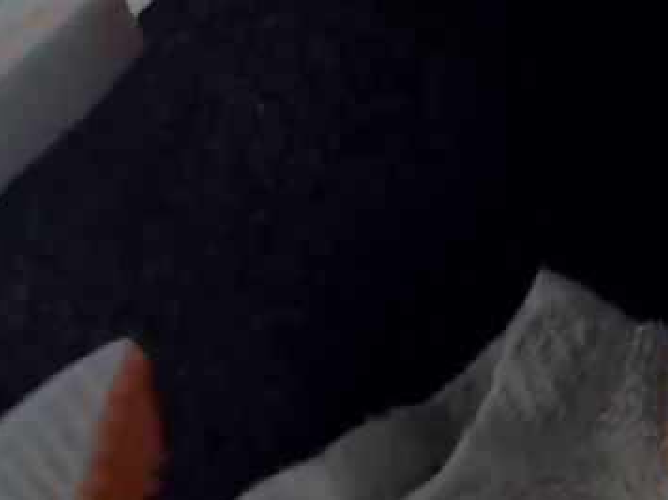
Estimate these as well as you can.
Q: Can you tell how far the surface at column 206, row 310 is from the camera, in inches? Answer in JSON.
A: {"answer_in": 13.1}
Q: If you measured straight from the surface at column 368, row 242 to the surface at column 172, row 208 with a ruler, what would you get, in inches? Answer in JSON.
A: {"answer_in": 3.8}
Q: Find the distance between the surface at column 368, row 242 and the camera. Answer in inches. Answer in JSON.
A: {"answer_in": 11.7}
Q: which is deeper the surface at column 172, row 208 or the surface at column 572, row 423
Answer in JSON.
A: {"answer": "surface at column 172, row 208"}
